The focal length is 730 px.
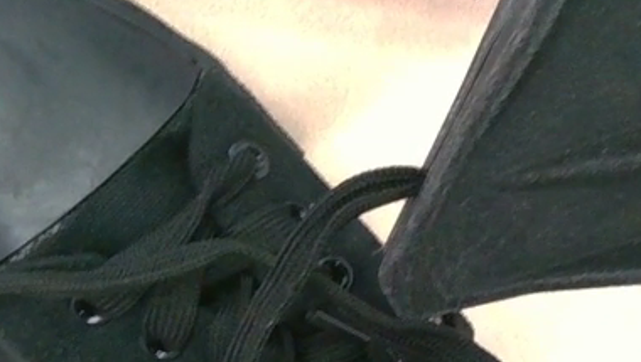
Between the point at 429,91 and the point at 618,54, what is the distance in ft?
0.444

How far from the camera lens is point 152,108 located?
0.172 metres

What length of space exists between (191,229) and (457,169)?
66 mm

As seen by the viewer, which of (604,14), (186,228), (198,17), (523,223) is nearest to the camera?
(604,14)

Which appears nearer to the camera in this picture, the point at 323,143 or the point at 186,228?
the point at 186,228

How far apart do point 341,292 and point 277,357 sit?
2.1 cm

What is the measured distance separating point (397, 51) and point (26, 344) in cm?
13.8

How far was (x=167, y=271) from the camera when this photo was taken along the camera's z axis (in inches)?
6.37

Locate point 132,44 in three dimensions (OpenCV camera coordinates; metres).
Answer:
(-0.040, -0.029, 0.176)

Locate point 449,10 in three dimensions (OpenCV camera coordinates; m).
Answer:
(0.044, -0.057, 0.248)

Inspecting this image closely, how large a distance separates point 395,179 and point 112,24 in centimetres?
8.0

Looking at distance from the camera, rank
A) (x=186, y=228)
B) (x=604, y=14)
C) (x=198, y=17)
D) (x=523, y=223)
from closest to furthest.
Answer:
(x=604, y=14) < (x=523, y=223) < (x=186, y=228) < (x=198, y=17)

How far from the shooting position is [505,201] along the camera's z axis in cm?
12.4

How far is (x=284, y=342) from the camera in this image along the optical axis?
165 millimetres

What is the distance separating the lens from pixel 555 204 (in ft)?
0.400

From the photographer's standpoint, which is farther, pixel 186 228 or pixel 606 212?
pixel 186 228

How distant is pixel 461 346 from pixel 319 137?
3.24 inches

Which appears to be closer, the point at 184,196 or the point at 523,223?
the point at 523,223

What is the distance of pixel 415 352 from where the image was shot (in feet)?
0.563

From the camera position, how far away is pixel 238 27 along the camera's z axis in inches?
8.85

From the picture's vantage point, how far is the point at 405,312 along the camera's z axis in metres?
0.140

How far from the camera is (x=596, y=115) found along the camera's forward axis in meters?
0.113

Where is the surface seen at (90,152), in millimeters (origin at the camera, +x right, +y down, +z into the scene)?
(-48, -5, 168)
